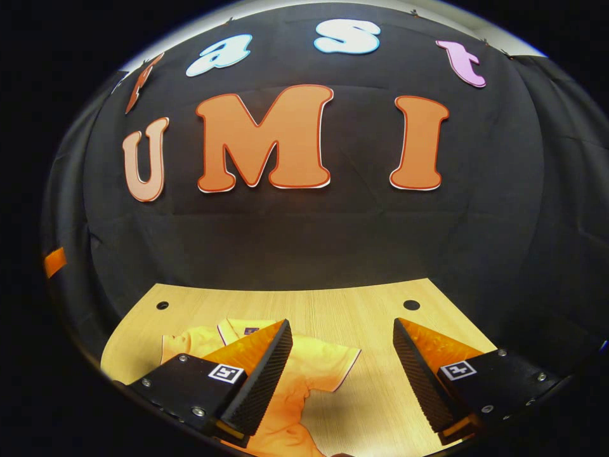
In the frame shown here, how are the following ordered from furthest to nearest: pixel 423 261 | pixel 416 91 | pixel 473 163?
pixel 423 261 > pixel 473 163 > pixel 416 91

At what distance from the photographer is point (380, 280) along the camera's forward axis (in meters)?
0.63

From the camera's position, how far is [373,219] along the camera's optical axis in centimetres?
53.8

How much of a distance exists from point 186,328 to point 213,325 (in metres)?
0.10

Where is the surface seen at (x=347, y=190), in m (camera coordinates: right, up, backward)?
(0.110, 0.111, -0.508)

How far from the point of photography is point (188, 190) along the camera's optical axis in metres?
0.52

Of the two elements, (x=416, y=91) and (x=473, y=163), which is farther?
(x=473, y=163)

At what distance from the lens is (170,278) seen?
0.66 meters

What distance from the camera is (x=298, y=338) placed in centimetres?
43.3

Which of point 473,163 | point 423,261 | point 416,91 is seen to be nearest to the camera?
point 416,91

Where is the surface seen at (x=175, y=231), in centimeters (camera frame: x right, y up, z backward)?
(-43.7, -0.7, -58.2)

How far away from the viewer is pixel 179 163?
49.2cm

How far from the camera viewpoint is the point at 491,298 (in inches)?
20.18

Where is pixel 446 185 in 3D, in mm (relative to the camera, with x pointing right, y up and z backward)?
(412, 149, -479)

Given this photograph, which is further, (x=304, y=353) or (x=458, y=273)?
(x=458, y=273)

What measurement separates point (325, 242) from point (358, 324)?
0.27m

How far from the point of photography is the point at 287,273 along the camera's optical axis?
0.64m

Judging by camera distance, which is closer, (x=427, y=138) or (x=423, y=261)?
(x=427, y=138)

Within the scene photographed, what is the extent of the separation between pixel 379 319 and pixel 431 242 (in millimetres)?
327

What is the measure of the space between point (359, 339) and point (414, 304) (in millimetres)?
221

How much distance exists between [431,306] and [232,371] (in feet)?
1.96

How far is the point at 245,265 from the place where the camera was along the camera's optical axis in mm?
631

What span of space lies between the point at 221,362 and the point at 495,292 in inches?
36.39
